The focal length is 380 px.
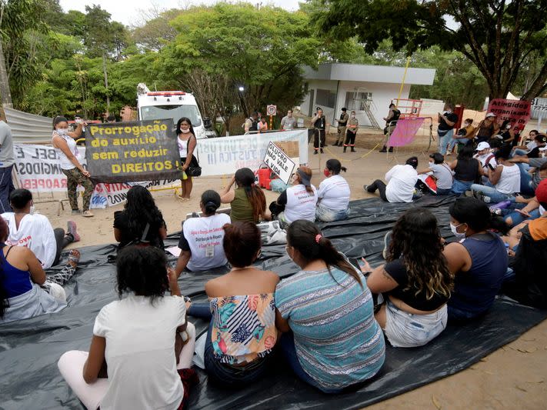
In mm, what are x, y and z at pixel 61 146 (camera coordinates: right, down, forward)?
(-3689, -1016, 6482)

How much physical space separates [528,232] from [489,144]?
7.63 meters

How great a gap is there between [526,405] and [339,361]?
1408mm

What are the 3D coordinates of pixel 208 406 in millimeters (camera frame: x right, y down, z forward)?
(-434, 1354, 2519)

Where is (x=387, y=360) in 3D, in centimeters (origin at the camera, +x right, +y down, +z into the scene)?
(89, 121, 293)

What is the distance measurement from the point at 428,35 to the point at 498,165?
977 cm

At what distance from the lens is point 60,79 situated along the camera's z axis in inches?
922

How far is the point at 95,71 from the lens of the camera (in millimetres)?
24075

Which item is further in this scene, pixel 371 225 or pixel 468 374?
pixel 371 225

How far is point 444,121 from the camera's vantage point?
39.5 ft

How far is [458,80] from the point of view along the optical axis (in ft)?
115

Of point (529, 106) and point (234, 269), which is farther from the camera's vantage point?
point (529, 106)

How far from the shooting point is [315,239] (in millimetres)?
2390

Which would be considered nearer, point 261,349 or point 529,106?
point 261,349

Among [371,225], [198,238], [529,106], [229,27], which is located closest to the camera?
[198,238]

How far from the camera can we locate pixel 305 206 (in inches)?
216

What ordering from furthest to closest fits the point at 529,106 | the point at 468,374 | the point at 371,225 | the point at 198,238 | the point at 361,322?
1. the point at 529,106
2. the point at 371,225
3. the point at 198,238
4. the point at 468,374
5. the point at 361,322

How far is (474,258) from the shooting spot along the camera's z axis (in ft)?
9.90

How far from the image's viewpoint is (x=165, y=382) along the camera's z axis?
2.16m

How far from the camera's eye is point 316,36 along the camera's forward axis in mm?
17414

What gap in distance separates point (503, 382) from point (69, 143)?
23.0ft

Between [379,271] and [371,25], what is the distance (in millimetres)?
12862

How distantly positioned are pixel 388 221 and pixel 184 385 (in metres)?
4.56
